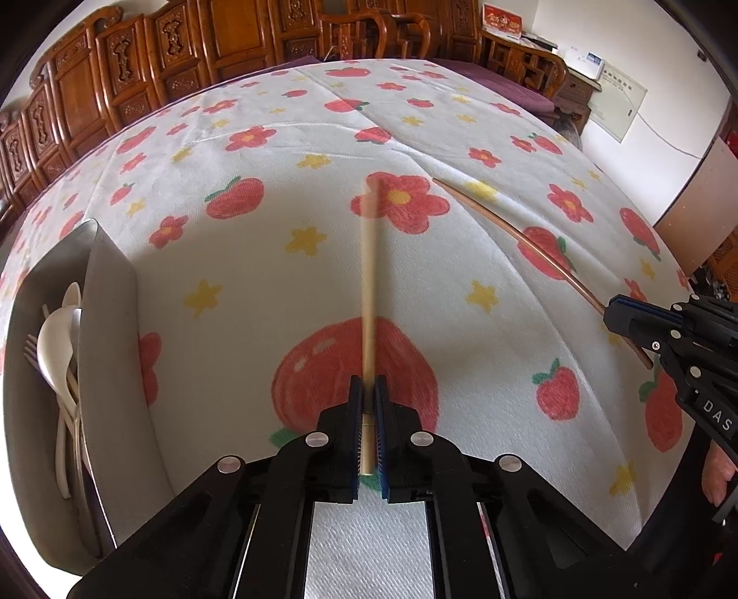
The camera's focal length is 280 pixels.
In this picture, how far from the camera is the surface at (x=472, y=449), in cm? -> About 11.7 cm
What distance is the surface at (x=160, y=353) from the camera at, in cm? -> About 13.1 cm
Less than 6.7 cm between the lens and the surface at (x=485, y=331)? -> No
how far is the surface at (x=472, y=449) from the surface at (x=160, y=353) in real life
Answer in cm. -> About 17.5 cm
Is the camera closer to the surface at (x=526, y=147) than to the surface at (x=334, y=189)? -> No
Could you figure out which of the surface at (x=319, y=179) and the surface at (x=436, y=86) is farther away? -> The surface at (x=436, y=86)
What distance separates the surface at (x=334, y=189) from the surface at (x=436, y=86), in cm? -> About 34.5 cm
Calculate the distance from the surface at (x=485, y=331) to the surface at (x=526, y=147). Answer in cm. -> About 27.1 cm
